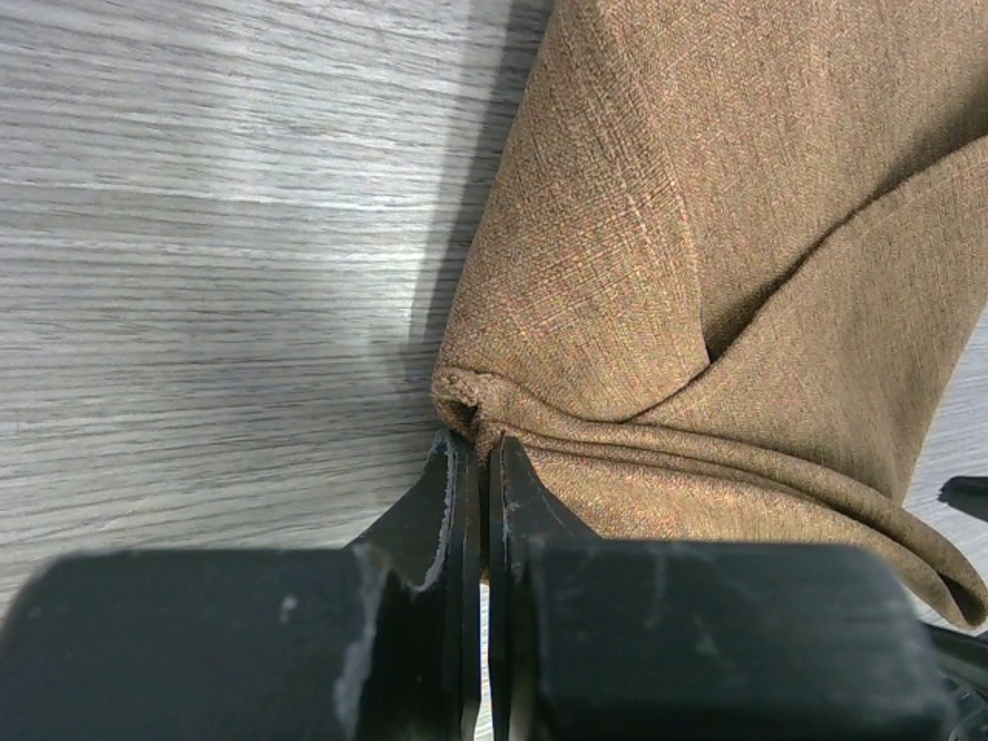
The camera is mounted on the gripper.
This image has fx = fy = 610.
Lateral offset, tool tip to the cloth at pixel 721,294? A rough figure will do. 69 millimeters right
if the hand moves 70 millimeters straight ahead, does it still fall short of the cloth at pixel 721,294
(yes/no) no
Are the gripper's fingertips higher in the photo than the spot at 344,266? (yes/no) no
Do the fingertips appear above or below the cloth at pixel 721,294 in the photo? below
